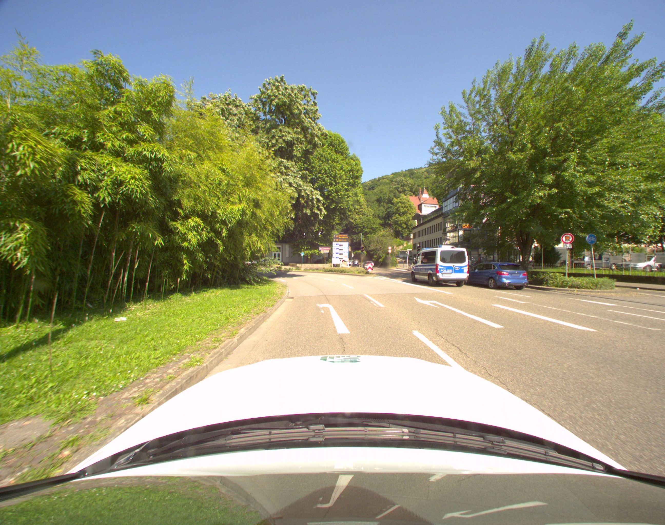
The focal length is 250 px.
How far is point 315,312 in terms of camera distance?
754 centimetres

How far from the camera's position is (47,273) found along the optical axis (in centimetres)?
507

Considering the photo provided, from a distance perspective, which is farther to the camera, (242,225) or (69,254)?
(242,225)

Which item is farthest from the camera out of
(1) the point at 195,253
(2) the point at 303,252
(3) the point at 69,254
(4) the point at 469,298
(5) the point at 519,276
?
(2) the point at 303,252

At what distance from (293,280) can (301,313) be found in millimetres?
14139

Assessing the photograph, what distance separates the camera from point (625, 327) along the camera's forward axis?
5513 mm

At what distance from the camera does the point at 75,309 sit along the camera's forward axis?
5.42 m

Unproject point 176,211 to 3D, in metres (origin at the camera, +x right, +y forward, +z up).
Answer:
(-5.43, 8.43, 1.67)

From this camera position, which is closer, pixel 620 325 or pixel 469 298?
pixel 620 325

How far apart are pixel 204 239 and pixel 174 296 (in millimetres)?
2372

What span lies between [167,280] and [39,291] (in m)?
3.88

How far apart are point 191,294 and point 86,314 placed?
4.18 meters

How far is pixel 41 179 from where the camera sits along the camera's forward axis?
11.8 feet

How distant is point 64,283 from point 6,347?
2305 mm

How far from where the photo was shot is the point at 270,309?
7447mm

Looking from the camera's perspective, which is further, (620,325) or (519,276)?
(519,276)

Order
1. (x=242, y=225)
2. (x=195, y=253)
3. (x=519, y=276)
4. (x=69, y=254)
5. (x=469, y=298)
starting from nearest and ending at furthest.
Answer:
(x=69, y=254) < (x=195, y=253) < (x=469, y=298) < (x=242, y=225) < (x=519, y=276)

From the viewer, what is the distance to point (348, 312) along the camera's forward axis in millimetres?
7352

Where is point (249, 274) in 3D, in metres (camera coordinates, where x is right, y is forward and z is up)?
(-4.87, 13.79, -0.73)

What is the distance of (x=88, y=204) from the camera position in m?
4.68

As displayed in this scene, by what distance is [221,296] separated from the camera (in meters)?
9.20

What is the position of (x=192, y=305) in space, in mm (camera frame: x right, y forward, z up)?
(-4298, 7403, -1298)

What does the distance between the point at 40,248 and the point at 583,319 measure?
1135 cm
